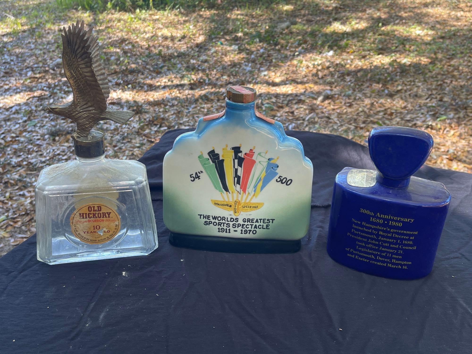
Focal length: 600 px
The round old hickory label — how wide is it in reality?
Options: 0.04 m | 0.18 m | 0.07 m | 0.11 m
0.07 m
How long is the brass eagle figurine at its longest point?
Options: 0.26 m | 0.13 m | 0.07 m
0.13 m
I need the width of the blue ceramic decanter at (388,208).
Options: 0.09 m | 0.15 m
0.15 m
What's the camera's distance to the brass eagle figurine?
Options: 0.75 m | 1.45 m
0.75 m
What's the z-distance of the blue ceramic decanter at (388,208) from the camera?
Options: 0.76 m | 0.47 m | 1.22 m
0.76 m
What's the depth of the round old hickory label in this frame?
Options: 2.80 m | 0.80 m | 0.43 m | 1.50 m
0.80 m
